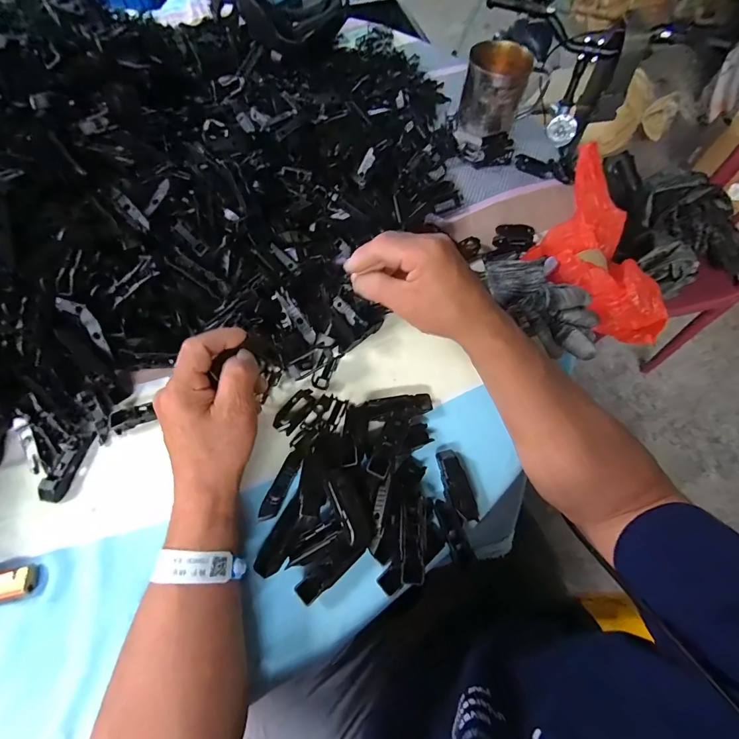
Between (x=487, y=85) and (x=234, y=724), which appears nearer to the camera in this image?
(x=234, y=724)

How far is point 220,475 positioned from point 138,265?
23.4 centimetres

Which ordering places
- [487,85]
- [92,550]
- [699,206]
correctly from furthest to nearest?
[699,206], [487,85], [92,550]

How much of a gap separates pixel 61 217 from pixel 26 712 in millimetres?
406

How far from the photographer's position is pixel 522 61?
1.831 feet

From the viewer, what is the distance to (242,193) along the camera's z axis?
1.436ft

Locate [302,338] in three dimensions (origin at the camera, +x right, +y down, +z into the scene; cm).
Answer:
(-7.1, -3.3, 40.8)

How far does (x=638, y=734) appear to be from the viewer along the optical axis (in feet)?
0.703

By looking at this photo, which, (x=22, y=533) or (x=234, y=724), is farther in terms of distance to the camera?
(x=22, y=533)

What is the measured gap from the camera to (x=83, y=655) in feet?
0.987

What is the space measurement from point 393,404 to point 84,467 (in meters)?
0.298

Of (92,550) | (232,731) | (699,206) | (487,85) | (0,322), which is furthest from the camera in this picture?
(699,206)

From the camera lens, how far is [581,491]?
1.099 feet

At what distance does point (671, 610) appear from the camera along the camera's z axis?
0.276 meters

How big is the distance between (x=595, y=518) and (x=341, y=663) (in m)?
0.432

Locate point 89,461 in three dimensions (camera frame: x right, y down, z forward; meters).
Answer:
(-0.265, 0.087, 0.365)

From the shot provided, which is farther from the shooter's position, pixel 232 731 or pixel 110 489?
pixel 110 489

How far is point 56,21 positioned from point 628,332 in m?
0.794

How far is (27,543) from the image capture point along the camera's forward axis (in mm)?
329

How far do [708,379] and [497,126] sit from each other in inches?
51.26

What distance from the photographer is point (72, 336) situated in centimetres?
37.1

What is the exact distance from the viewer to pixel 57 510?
341 mm

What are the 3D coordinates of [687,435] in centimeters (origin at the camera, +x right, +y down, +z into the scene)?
(100.7, 20.9, 122.2)
